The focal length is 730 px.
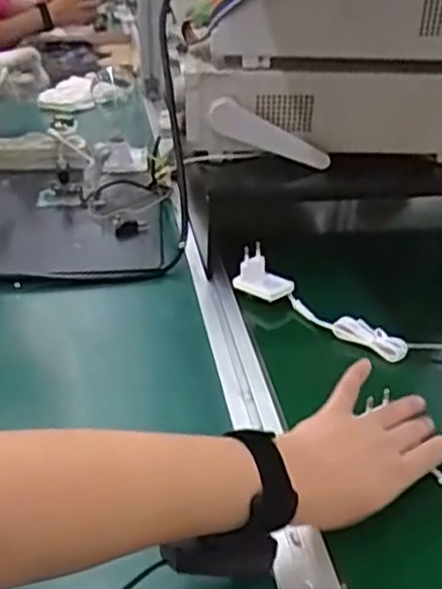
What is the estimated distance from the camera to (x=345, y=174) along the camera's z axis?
34.97 inches

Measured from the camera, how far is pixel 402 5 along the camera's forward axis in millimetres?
820

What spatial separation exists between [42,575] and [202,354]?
1.421 feet

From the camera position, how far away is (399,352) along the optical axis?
2.318ft

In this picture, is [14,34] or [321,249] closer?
[321,249]

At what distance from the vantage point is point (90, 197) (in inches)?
40.35

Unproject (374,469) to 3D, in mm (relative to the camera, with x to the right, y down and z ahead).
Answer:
(104, 118, 484)

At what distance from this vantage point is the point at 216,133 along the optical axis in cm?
86.9

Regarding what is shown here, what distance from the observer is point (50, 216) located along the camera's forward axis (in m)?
1.026

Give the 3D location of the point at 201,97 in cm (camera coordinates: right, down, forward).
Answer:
(-2.3, -21.8, 84.8)

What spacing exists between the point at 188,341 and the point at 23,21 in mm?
1538

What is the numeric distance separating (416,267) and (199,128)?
562 millimetres

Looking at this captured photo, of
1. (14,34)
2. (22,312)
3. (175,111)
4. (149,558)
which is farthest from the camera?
(14,34)

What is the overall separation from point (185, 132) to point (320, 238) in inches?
17.47

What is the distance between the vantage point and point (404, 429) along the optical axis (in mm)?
537

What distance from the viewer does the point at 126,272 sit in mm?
844

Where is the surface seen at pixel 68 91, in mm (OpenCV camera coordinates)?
(-304, -402, 1506)

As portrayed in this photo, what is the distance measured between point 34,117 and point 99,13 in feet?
3.844

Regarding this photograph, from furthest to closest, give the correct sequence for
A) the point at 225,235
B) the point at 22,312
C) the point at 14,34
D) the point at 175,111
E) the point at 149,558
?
the point at 14,34, the point at 225,235, the point at 175,111, the point at 22,312, the point at 149,558

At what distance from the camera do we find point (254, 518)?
416 mm

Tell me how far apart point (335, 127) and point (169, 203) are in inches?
9.15

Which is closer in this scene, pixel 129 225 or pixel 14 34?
pixel 129 225

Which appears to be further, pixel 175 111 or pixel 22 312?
pixel 175 111
